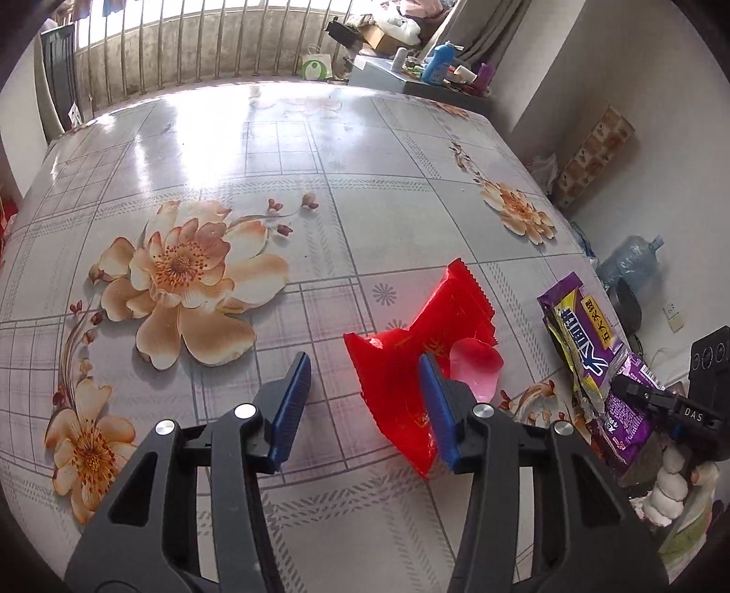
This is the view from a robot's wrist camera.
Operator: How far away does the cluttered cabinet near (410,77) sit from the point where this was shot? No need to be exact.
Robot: 79 centimetres
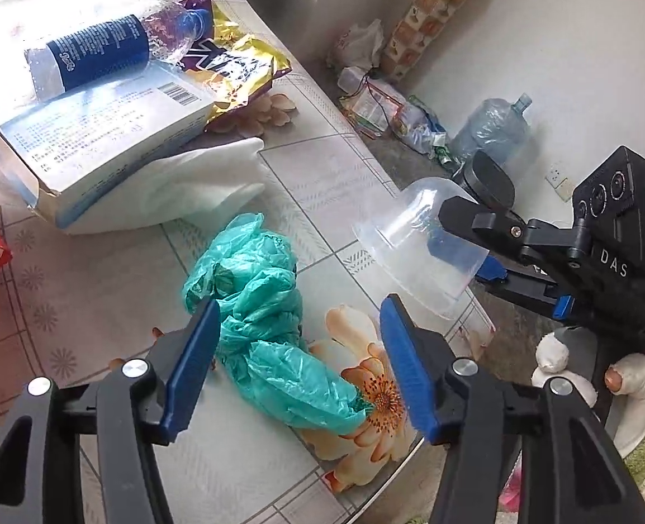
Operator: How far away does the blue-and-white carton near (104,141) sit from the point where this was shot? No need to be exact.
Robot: 15 centimetres
